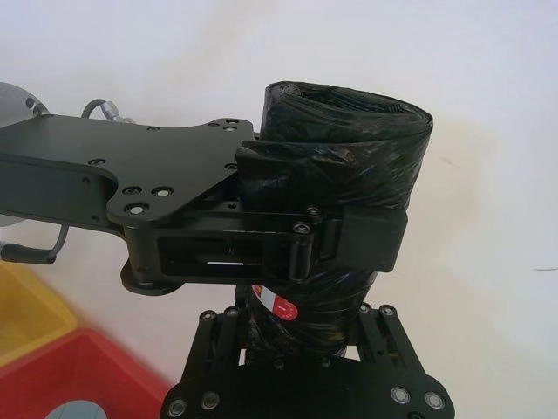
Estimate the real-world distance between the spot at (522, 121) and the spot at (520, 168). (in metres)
A straight line from the spot at (522, 121) to the spot at (520, 168) would be 0.028 m long.
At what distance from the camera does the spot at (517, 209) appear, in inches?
From where the picture was taken, the spot at (517, 209) is about 8.5 in away.
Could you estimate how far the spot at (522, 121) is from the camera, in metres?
In camera coordinates, the spot at (522, 121) has a depth of 0.206 m.
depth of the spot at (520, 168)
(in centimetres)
The spot at (520, 168) sits 21.1 cm from the camera.
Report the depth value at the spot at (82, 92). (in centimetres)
The camera sees the spot at (82, 92) at a depth of 36.0 cm.
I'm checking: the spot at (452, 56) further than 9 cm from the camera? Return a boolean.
true
